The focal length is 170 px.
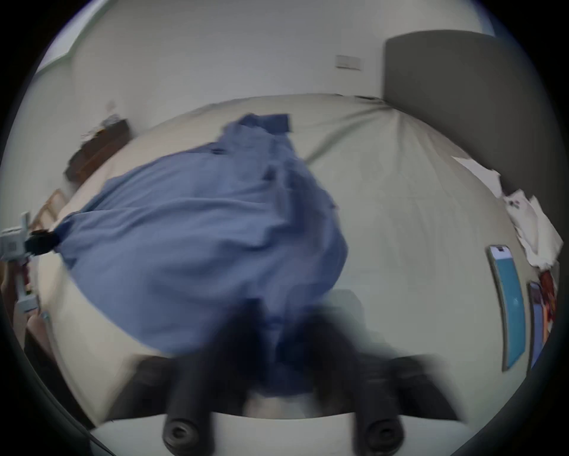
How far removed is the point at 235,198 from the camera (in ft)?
0.59

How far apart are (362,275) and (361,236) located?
0.127ft

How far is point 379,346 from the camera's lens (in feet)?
0.27

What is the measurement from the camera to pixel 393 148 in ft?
0.87

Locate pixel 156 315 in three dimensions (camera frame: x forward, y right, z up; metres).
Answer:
(0.101, -0.107, -0.073)

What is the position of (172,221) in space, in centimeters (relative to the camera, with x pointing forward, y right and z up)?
(16.2, -12.7, 0.7)

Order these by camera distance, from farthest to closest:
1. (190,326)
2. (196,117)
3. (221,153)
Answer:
(196,117) > (221,153) > (190,326)

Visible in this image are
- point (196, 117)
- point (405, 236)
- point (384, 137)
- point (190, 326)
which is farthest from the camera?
point (196, 117)

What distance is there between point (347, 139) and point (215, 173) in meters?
0.25

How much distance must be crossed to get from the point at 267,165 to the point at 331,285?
160 millimetres

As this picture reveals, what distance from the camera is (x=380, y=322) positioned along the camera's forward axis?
0.10m

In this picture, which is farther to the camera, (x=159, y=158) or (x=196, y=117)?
(x=196, y=117)

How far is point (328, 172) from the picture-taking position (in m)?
0.21

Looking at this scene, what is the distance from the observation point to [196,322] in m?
0.10

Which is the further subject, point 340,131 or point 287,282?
point 340,131

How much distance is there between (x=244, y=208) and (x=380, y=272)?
0.14 m

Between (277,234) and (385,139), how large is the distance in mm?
345

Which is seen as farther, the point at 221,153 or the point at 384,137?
the point at 384,137

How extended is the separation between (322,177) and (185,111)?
4.783 ft

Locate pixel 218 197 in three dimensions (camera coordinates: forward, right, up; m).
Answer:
(0.183, -0.077, 0.035)

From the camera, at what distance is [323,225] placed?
13.9cm

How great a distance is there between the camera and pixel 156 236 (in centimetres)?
14.9

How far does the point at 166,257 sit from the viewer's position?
5.12 inches
